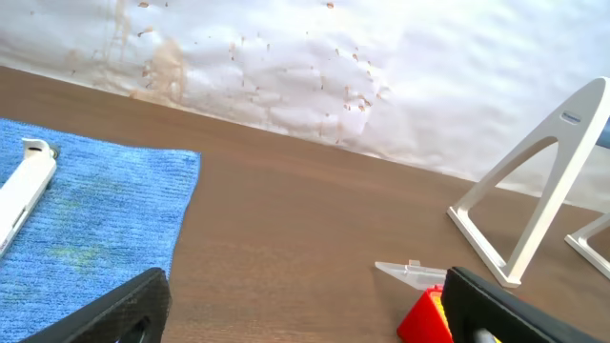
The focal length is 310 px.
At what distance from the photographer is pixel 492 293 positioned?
0.238 ft

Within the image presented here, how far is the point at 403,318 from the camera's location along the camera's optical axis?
32.4 centimetres

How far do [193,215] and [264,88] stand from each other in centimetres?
31.4

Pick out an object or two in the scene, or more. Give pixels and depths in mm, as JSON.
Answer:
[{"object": "cloth", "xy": [105, 219], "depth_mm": 306}]

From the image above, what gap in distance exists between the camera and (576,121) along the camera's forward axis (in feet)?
1.27

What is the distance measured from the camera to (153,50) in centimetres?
52.7

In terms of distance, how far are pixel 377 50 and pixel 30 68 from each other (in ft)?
1.98

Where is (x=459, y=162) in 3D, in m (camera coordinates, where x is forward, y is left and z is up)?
(0.721, -0.374, 0.025)

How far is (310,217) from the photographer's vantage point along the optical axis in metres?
0.42

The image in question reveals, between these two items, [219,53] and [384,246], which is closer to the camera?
[384,246]

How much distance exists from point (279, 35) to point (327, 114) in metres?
0.17

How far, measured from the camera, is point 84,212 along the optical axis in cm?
30.5

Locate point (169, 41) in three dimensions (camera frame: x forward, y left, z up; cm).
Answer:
(52.3, 22.2, 22.4)

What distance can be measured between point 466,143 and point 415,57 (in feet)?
0.80

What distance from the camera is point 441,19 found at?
0.56 m

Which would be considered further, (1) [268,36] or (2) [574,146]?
(1) [268,36]

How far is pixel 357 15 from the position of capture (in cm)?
54.2
